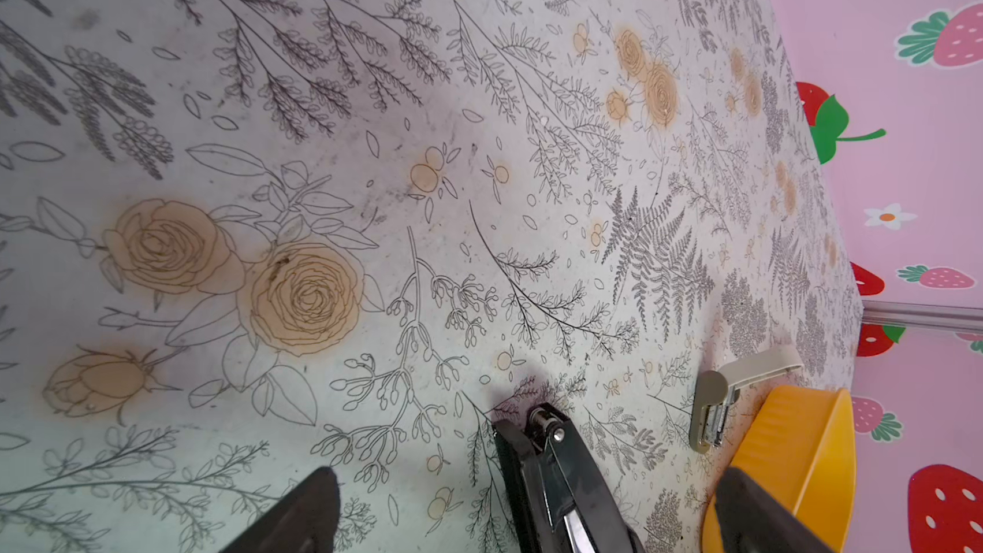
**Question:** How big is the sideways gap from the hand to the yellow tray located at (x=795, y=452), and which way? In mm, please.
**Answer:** 244 millimetres to the right

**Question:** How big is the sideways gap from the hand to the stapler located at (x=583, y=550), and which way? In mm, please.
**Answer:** 27 millimetres to the right

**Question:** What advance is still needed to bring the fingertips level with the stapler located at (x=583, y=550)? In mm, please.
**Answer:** 47 millimetres

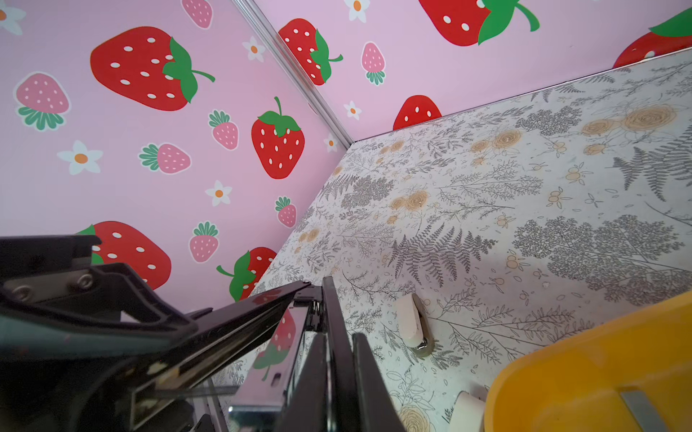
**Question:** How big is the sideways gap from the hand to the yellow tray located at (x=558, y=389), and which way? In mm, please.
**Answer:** 168 millimetres to the right

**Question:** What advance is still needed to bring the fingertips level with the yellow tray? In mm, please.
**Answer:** 45 millimetres

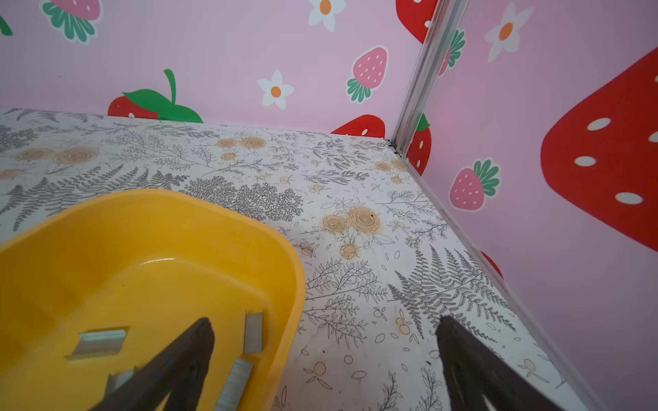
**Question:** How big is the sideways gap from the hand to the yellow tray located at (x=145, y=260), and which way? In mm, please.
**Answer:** 146 millimetres to the left

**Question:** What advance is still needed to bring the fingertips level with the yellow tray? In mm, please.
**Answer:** 87 millimetres

